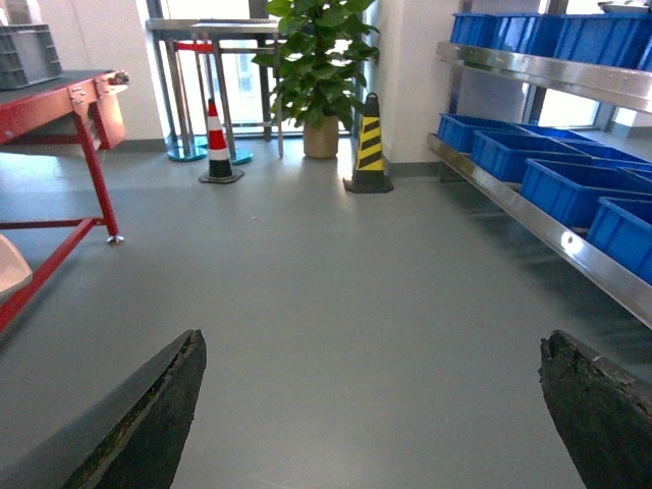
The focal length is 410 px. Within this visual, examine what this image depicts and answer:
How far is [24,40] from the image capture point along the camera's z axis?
5.425 ft

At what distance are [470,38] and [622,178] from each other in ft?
3.352

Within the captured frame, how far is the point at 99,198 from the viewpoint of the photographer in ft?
6.482

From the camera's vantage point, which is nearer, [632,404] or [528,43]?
[632,404]

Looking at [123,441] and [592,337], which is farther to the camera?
[592,337]

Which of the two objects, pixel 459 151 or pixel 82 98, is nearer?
pixel 82 98

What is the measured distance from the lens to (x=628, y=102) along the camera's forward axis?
121.0 centimetres

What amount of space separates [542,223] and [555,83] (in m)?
0.530

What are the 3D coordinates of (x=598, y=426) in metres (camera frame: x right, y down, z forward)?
(0.051, 0.033, 0.077)

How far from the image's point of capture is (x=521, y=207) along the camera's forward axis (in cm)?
176.0

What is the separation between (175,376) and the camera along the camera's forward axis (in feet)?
0.270

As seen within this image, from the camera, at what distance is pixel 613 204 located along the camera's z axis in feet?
4.631

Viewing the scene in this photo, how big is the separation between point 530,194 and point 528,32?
0.667 meters

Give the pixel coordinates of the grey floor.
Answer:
[336, 295]

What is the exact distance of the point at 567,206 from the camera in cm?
153.1

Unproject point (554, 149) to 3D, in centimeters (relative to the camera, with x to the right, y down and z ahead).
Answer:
(119.3, -55.3, 216.3)

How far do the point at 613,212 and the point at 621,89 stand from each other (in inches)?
15.09

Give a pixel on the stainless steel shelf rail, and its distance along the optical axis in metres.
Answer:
[550, 230], 1.582 metres

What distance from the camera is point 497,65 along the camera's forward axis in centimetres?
186.2
